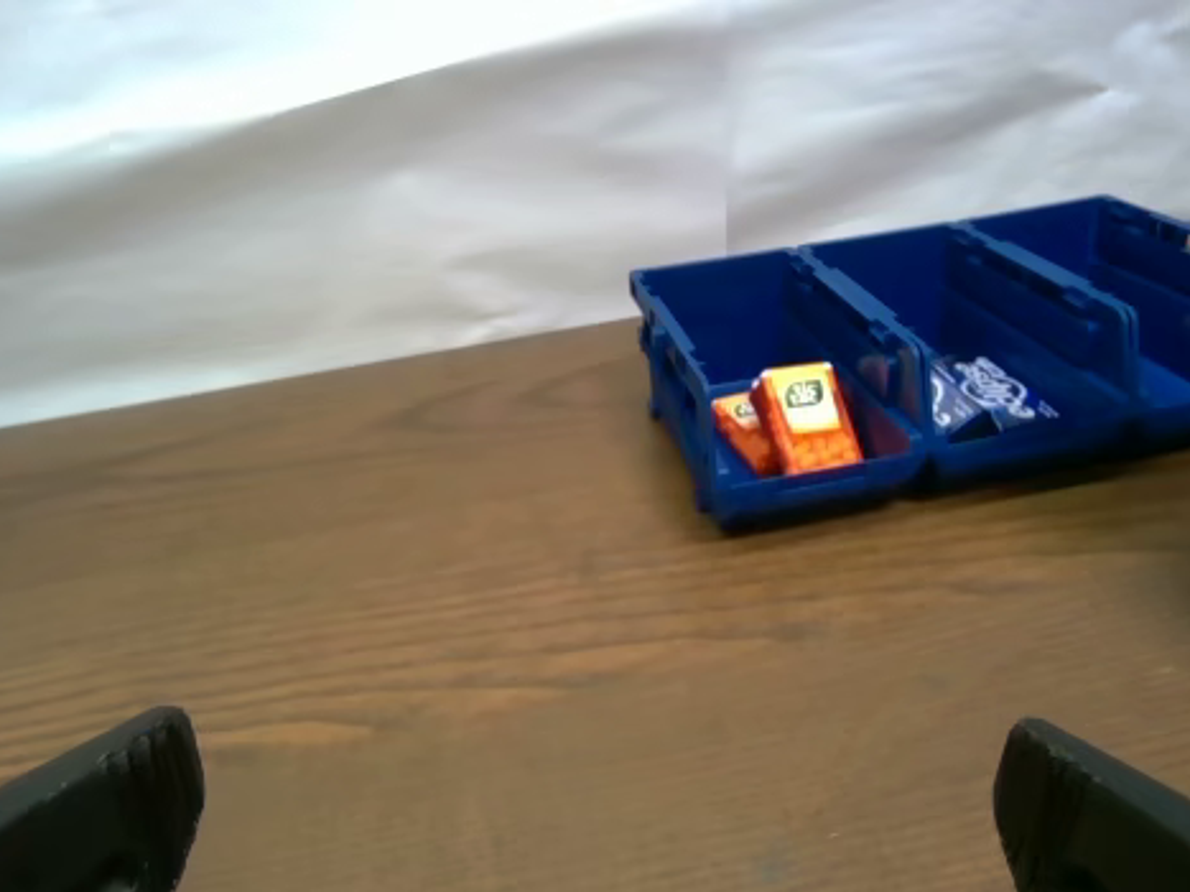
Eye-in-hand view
true width of the orange box near (x=798, y=403) (m) ... 0.039
depth at the orange box near (x=798, y=403) (m) ... 0.395
the blue tray near (x=1089, y=291) → the orange box near (x=798, y=403) length (m) ... 0.145
the blue tray near (x=1089, y=291) depth value (m) ... 0.385
